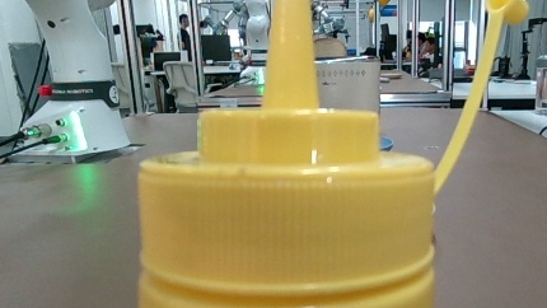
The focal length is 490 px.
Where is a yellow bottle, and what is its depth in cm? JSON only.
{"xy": [288, 281], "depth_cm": 7.9}
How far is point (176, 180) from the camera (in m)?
0.081
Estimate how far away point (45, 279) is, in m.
0.454
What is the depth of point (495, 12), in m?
0.153
